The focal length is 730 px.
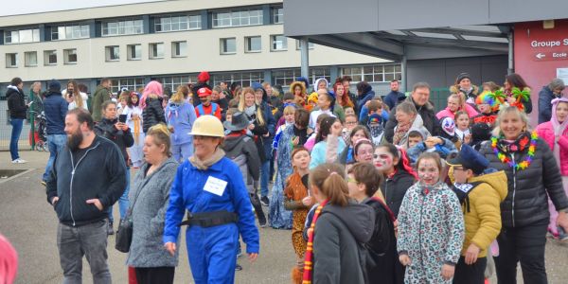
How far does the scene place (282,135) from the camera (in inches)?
409

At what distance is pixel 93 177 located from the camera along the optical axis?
6570 millimetres

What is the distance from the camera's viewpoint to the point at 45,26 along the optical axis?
222ft

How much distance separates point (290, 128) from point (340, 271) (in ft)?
17.6

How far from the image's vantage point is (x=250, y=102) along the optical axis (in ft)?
38.2

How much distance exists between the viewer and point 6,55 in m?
70.2

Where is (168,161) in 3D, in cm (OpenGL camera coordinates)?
(-98, -17, -621)

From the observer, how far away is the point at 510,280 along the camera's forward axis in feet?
20.6

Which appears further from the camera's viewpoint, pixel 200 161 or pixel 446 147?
pixel 446 147

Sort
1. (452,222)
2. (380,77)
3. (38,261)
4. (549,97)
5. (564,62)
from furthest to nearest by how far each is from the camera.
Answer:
(380,77), (564,62), (549,97), (38,261), (452,222)

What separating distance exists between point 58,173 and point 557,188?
4409 mm

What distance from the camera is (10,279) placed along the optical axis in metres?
2.42

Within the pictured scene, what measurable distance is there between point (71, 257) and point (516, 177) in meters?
3.98

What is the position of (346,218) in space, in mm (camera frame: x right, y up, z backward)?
(428, -526, -5016)

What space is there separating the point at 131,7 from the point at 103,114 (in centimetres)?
5581

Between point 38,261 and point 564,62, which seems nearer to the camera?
point 38,261

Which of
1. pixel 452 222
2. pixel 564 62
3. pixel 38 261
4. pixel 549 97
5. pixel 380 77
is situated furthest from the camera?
pixel 380 77

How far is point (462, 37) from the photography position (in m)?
20.5

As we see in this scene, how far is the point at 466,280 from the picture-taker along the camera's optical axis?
5750mm

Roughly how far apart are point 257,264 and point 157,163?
9.61 feet

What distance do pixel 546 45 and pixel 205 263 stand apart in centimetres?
1042

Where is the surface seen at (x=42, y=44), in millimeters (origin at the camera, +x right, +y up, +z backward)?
(-22582, 9148, -67812)
